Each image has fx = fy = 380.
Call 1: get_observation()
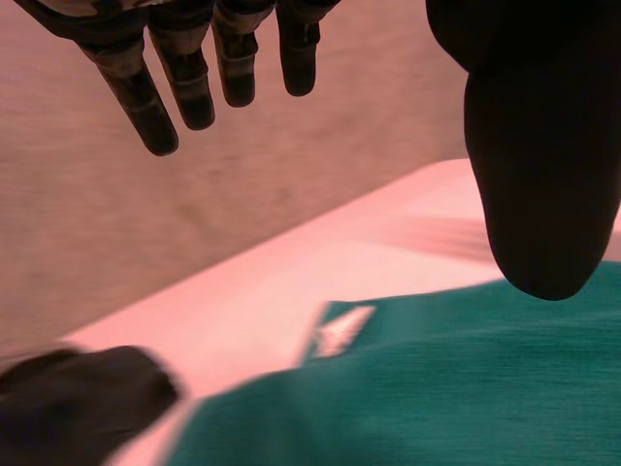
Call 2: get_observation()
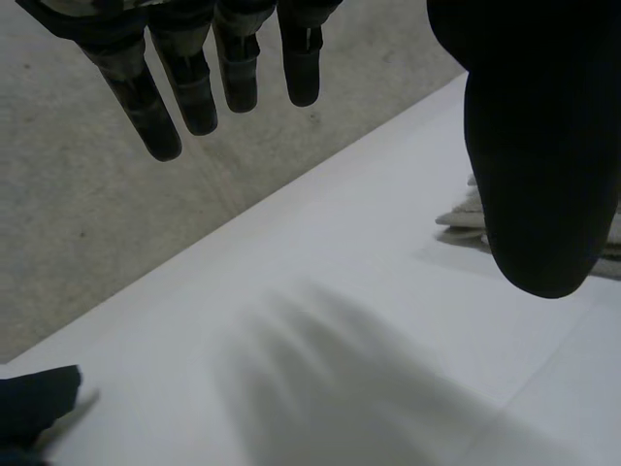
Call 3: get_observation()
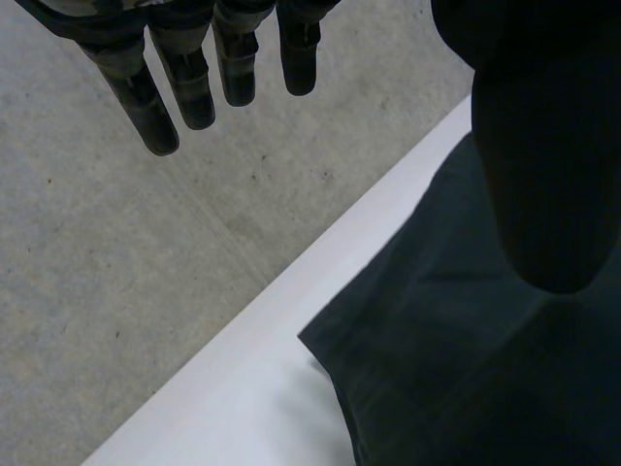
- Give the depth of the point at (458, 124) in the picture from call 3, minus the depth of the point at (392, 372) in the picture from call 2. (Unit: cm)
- 49.0 cm
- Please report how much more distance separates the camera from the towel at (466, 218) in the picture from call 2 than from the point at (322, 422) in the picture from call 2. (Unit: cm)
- about 7.1 cm
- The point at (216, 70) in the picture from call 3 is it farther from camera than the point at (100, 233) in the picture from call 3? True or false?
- true
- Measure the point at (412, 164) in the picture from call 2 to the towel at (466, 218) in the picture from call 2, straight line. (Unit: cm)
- about 20.5 cm
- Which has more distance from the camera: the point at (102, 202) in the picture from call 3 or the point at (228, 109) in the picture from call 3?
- the point at (228, 109) in the picture from call 3
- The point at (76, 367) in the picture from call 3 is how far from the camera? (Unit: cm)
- about 50.9 cm
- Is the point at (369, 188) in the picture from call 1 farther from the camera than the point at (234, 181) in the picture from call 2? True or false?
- true
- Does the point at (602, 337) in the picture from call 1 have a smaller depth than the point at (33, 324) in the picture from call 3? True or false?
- true
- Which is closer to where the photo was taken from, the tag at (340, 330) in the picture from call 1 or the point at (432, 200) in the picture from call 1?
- the tag at (340, 330) in the picture from call 1
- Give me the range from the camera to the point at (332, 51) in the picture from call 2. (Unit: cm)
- about 68.4 cm
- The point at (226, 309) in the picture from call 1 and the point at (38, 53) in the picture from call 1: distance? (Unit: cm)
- about 43.8 cm
